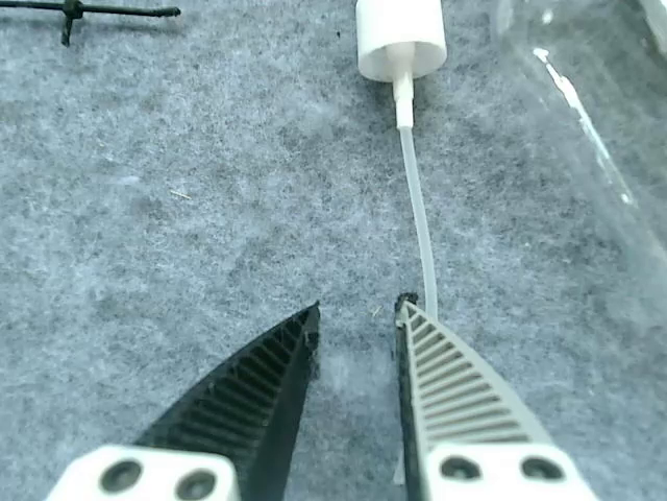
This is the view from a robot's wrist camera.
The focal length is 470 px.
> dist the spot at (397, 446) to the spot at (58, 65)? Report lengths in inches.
Approx. 6.0 inches.
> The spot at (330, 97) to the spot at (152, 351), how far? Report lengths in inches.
Approx. 3.5 inches.
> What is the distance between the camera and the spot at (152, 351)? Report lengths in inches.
Approx. 5.4 inches.
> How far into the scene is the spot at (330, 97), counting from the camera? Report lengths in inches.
Approx. 5.3 inches.
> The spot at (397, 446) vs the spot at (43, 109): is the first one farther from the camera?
No.
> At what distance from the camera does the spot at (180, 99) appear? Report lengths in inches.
Approx. 5.6 inches.
